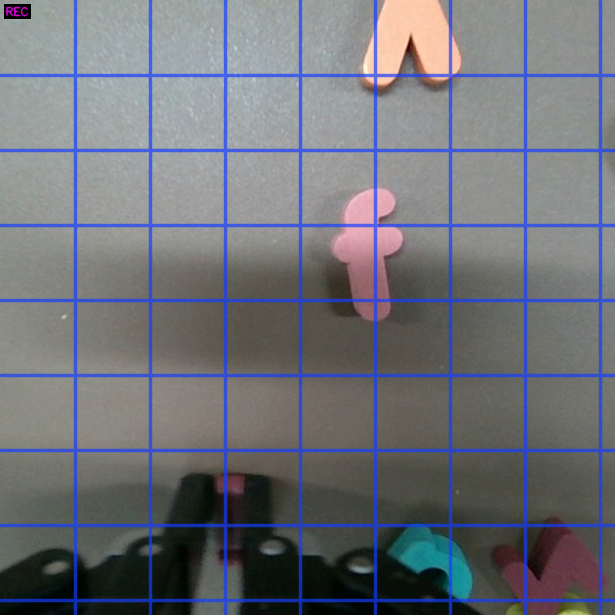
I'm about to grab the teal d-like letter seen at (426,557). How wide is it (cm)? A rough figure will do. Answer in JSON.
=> {"value_cm": 1}
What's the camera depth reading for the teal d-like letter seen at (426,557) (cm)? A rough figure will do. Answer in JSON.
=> {"value_cm": 15}
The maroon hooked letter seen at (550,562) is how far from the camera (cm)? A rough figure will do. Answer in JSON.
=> {"value_cm": 15}
